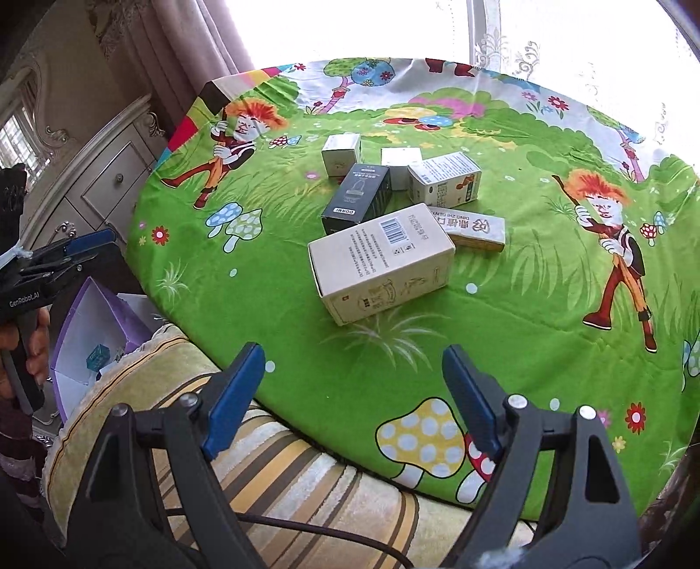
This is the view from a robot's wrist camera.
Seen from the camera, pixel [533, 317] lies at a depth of 18.4cm.
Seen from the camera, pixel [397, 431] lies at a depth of 16.1cm.
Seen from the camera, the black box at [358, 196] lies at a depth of 23.6cm.
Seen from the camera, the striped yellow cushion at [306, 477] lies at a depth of 12.7cm.
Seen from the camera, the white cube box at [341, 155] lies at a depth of 29.3cm.
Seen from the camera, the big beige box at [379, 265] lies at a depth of 17.7cm.
